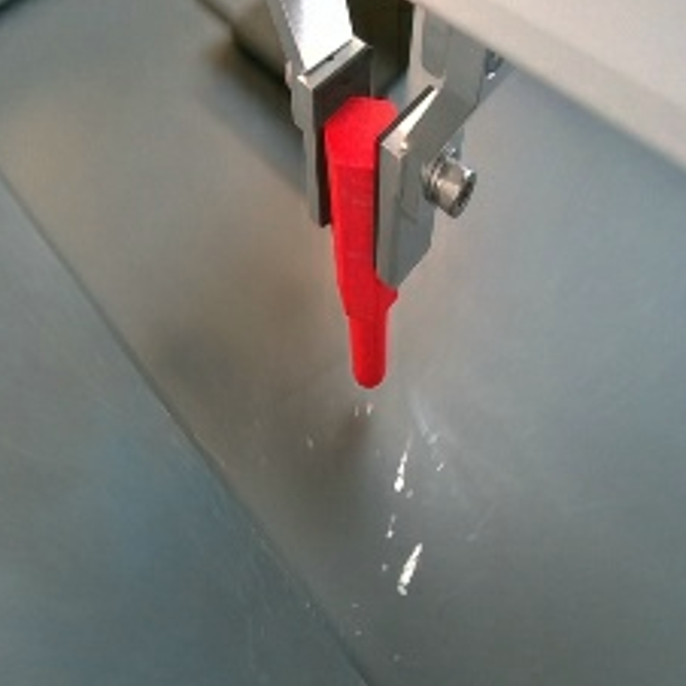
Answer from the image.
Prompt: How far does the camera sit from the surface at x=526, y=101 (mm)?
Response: 314 mm

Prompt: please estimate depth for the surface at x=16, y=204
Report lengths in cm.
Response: 26.9 cm

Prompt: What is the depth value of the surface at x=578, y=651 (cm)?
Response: 19.1 cm

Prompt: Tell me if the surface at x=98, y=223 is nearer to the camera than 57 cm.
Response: yes

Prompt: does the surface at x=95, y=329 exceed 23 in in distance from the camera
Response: no

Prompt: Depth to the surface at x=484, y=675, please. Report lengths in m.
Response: 0.189 m

